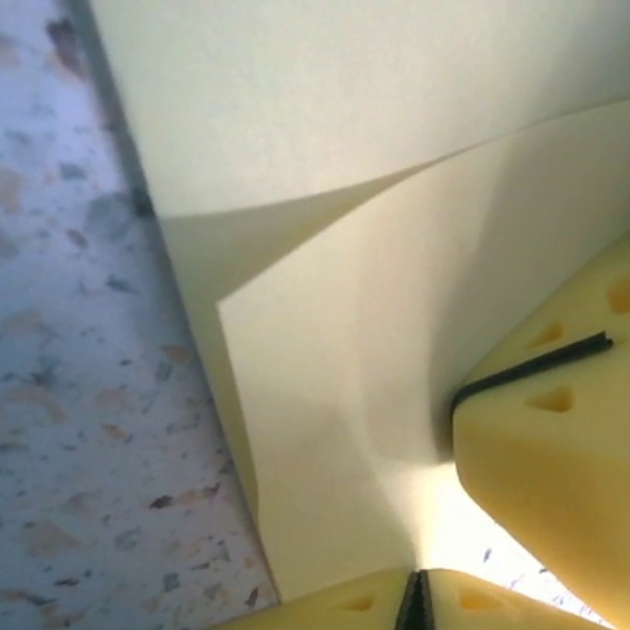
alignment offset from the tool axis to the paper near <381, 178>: Left by 0.4 cm and up by 6.2 cm.
